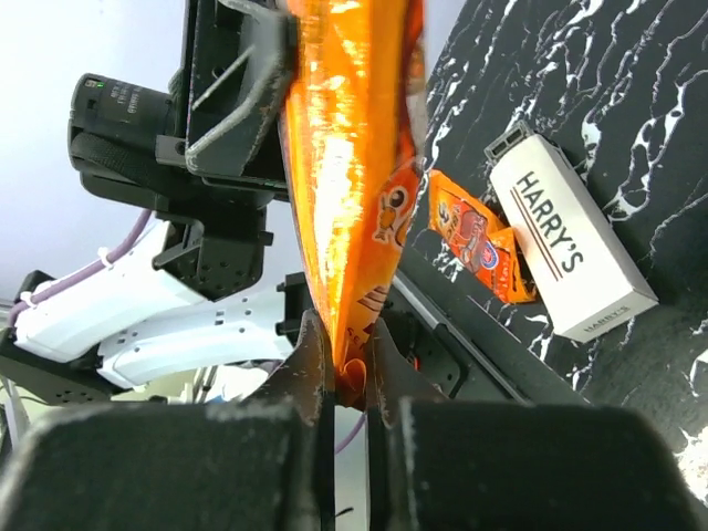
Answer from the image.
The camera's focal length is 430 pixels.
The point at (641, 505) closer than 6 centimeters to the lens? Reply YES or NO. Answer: YES.
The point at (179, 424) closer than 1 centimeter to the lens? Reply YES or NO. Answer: NO.
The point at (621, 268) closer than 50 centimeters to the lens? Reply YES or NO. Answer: YES.
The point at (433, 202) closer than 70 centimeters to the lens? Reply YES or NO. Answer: YES.
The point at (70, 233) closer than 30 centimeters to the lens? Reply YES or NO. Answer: NO.
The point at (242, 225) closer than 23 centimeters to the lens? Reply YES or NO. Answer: NO.
